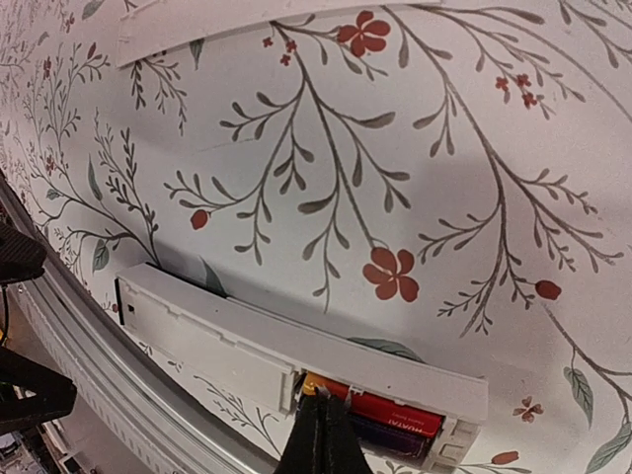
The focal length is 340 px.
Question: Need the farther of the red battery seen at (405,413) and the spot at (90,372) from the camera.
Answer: The spot at (90,372) is further away.

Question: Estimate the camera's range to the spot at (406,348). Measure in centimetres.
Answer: Approximately 10.4 centimetres.

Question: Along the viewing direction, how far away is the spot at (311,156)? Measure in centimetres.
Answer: Looks like 10.4 centimetres.

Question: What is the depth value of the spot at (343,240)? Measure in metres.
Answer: Maybe 0.105 metres.

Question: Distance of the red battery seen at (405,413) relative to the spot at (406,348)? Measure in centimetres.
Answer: About 2.3 centimetres apart.

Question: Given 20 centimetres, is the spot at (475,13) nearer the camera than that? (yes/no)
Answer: Yes.

